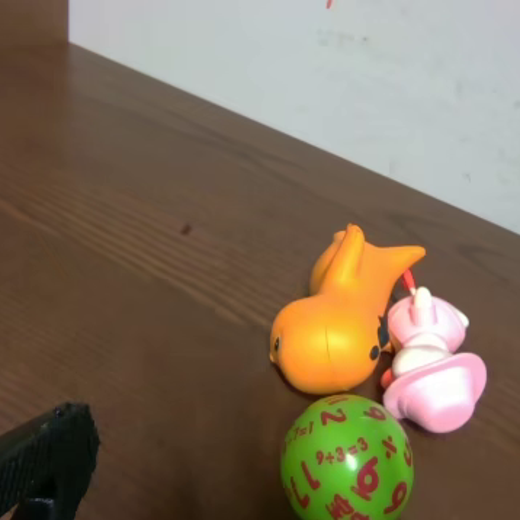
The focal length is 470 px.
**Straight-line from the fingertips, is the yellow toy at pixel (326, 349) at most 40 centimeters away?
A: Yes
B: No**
A

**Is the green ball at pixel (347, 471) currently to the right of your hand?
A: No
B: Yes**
B

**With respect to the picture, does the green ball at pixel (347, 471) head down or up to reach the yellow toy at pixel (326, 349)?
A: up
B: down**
A

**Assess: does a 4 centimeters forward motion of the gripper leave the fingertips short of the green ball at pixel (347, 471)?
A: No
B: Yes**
B

